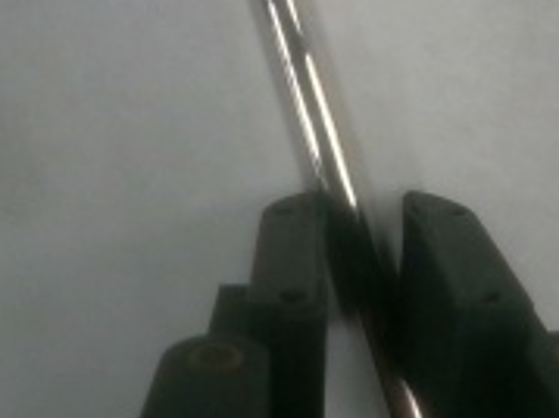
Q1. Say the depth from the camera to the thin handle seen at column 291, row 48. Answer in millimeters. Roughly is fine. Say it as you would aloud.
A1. one hundred three millimetres

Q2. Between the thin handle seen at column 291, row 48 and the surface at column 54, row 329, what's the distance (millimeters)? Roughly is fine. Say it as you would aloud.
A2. fifty-nine millimetres

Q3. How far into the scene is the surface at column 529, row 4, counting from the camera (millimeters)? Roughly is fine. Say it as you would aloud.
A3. one hundred two millimetres

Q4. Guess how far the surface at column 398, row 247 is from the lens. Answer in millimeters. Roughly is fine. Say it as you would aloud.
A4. ninety-six millimetres

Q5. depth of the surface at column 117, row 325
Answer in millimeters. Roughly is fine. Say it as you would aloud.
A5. one hundred twelve millimetres

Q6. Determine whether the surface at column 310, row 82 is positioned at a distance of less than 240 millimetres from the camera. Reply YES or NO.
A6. YES

